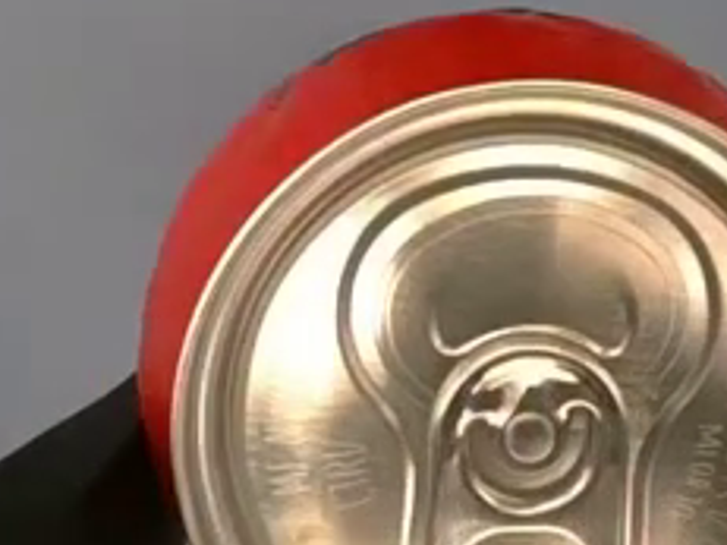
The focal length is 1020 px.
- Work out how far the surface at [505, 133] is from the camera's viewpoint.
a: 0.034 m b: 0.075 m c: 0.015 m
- b
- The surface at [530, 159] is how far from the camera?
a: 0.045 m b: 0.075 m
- b
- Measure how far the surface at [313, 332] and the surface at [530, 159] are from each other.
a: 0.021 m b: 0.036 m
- a
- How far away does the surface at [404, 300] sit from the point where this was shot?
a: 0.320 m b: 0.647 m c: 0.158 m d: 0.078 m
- d
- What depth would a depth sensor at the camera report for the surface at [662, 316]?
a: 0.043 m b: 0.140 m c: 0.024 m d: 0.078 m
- d
